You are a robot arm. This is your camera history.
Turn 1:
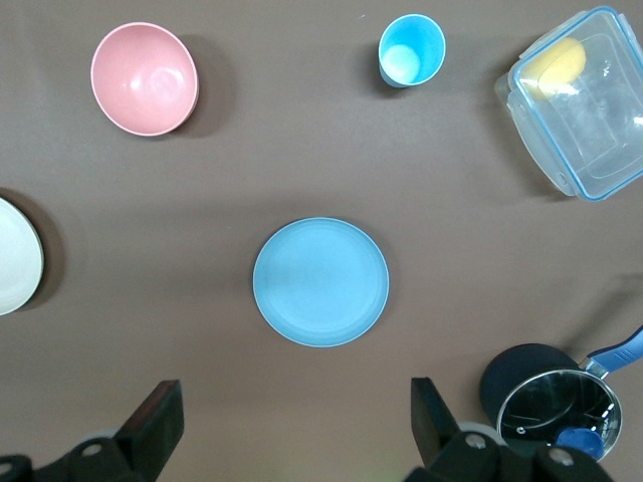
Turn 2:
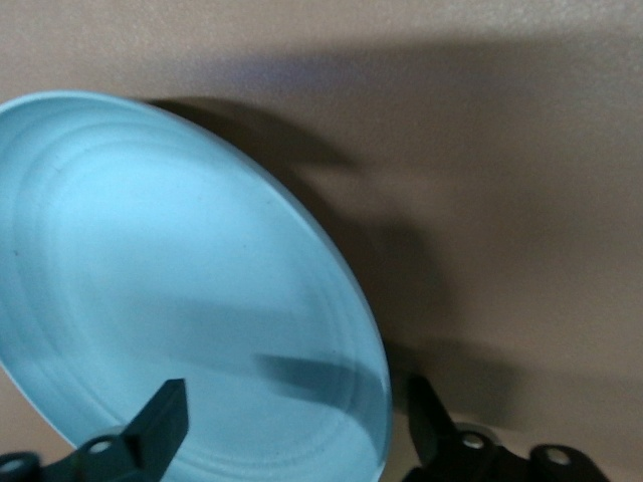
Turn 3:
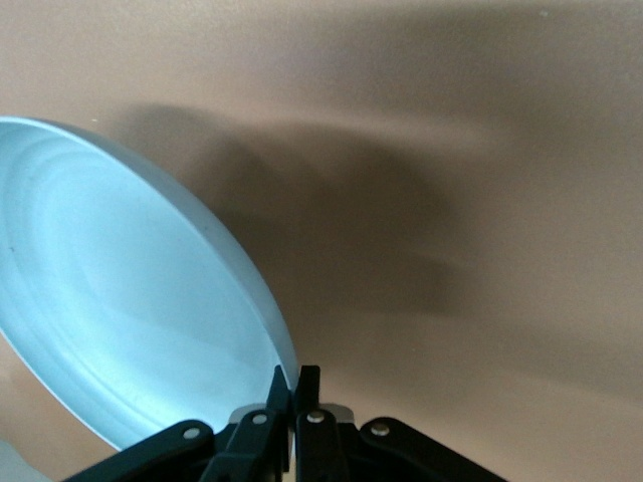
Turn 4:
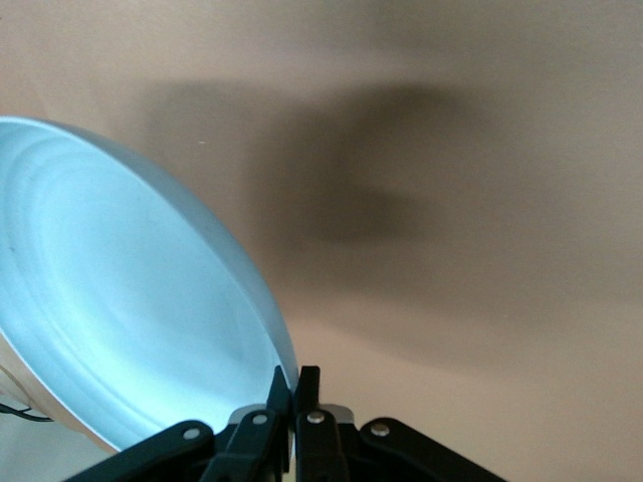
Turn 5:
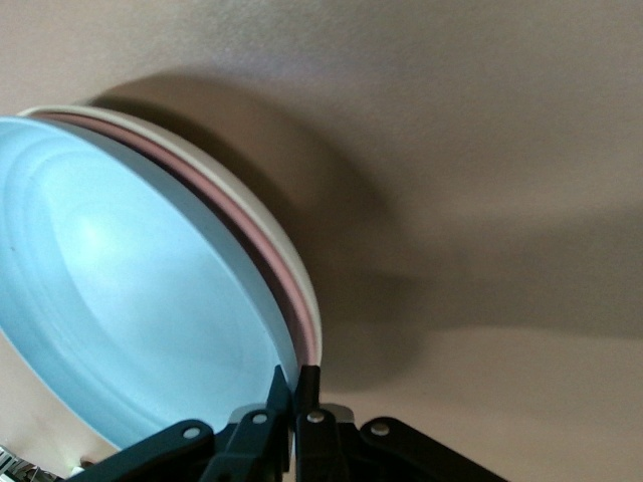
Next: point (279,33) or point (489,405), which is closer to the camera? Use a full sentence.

Looking at point (279,33) and point (489,405), what sits nearer the lens is point (279,33).

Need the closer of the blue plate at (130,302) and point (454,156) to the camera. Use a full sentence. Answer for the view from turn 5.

Between the blue plate at (130,302) and point (454,156), the one more in the foreground is point (454,156).

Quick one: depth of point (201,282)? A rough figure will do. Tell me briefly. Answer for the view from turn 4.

The distance from the camera to point (201,282) is 163 millimeters.

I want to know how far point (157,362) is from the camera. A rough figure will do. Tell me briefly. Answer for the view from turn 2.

The camera sees point (157,362) at a depth of 191 millimeters.

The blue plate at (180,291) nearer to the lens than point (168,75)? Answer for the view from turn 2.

no

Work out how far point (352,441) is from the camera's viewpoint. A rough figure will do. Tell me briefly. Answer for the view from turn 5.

Point (352,441) is at a depth of 111 millimeters.

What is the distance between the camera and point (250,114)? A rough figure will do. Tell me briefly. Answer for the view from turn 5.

Along the camera's viewing axis, point (250,114) is 154 millimeters out.

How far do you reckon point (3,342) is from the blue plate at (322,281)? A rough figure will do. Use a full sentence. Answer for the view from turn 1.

From point (3,342) to the blue plate at (322,281) it is 535 millimeters.

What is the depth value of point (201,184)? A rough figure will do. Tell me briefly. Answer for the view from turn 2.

The depth of point (201,184) is 141 millimeters.

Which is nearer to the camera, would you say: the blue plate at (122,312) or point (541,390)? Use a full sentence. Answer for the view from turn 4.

Between the blue plate at (122,312) and point (541,390), the one that comes first in depth is the blue plate at (122,312).

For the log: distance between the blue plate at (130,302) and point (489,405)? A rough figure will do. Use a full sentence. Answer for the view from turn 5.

The real-world distance between the blue plate at (130,302) and point (489,405) is approximately 187 millimeters.

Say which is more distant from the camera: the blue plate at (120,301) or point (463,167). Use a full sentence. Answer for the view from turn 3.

Ranking the blue plate at (120,301) and point (463,167) by depth, the farther comes out as the blue plate at (120,301).

